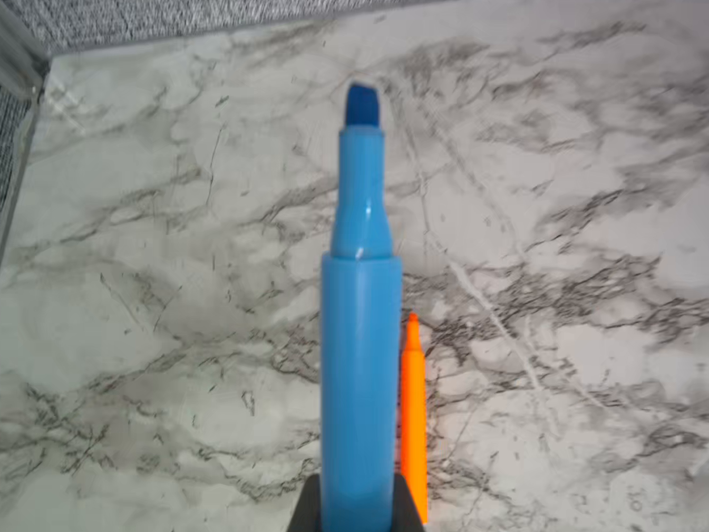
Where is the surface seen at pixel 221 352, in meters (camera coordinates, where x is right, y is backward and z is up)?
(-0.095, -0.249, -0.059)

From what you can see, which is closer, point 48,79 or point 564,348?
point 564,348

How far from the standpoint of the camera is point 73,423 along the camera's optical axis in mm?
236

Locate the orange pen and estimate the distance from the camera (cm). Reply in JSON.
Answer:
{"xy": [413, 407], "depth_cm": 21.8}

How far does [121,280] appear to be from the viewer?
0.274 metres

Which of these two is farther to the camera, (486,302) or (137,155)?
(137,155)

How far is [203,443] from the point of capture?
22.7cm

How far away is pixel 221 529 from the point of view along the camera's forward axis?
0.208 metres

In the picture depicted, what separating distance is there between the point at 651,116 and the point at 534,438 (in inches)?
10.70

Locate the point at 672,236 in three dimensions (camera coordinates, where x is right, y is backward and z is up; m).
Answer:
(0.235, -0.266, 0.020)

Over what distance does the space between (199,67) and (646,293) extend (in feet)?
1.374

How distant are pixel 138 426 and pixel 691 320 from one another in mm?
383

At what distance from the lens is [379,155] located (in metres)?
0.060

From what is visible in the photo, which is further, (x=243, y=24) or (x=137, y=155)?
(x=243, y=24)

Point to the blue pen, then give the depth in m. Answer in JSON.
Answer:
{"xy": [359, 354], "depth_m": 0.057}

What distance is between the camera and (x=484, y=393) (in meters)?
0.231

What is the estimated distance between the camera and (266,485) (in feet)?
0.709

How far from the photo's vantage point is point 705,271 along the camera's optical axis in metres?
0.255

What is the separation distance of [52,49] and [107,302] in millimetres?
317
